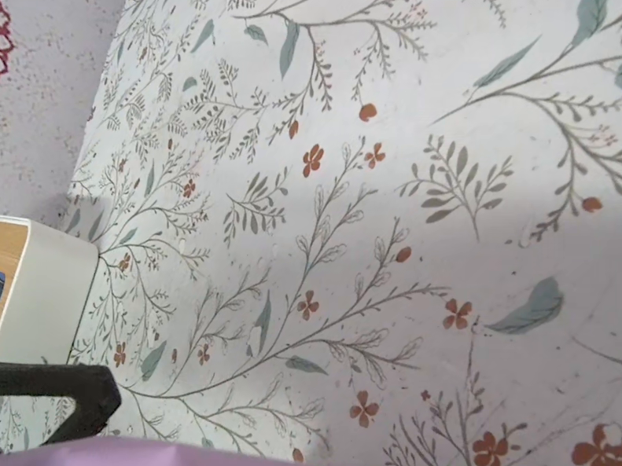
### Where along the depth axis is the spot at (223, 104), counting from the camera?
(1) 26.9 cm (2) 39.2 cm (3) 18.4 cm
2

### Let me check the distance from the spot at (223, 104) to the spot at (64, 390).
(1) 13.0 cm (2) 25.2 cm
2

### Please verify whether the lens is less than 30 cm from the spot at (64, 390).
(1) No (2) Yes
2

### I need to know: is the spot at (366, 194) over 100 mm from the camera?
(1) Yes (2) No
1

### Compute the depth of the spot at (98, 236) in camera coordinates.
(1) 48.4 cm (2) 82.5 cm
1

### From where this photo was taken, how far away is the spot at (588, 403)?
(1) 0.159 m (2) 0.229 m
1

